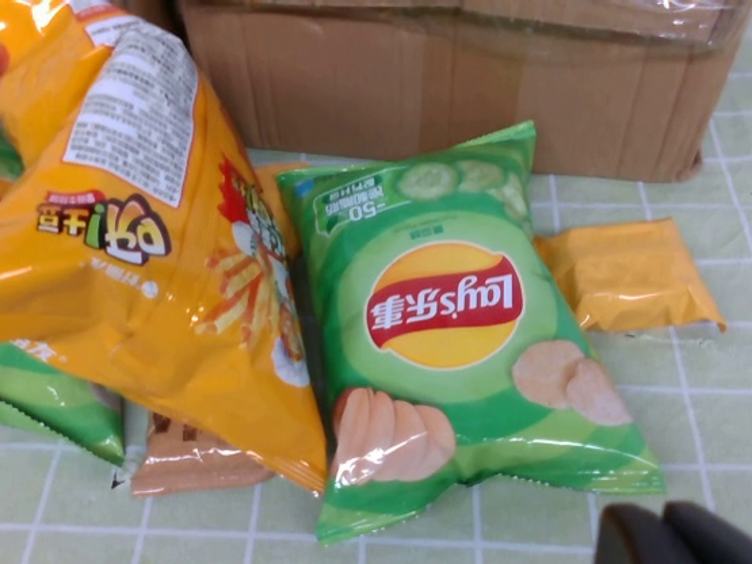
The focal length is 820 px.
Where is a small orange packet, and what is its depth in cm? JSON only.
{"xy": [629, 271], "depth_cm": 39.1}
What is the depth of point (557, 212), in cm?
45.1
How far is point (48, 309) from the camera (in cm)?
27.9
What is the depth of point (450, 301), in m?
0.350
